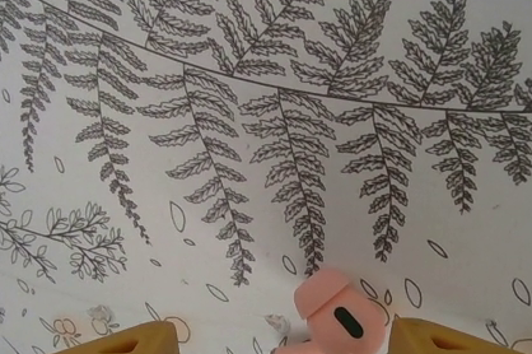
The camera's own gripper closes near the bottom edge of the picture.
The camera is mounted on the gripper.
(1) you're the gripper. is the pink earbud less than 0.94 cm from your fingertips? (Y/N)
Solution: N
